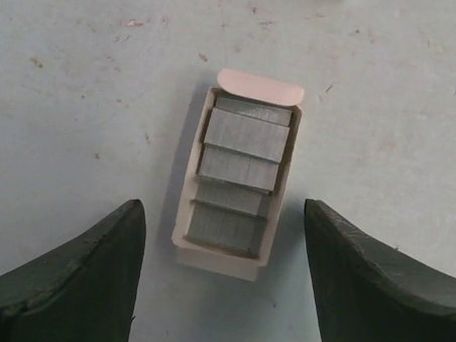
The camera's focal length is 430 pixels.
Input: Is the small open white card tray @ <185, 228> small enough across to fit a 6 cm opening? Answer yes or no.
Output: yes
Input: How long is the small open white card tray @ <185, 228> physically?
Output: 6.9 cm
